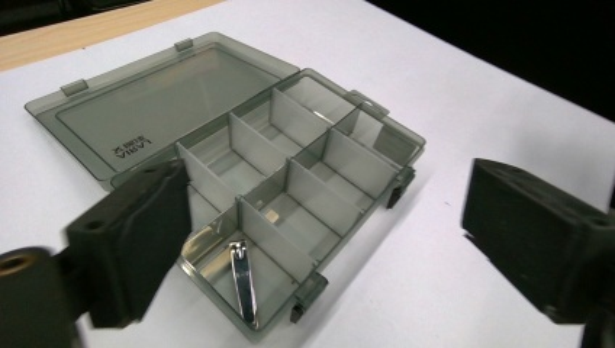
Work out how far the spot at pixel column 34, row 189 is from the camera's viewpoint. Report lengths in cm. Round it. 22 centimeters.
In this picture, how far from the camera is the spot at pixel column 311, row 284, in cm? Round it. 17 centimeters.
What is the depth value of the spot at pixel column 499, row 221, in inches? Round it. 3 inches.
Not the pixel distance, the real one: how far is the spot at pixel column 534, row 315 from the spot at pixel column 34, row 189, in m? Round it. 0.37 meters.
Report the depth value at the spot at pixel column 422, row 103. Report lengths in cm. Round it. 36 centimeters.
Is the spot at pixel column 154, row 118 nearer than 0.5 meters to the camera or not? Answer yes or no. Yes.
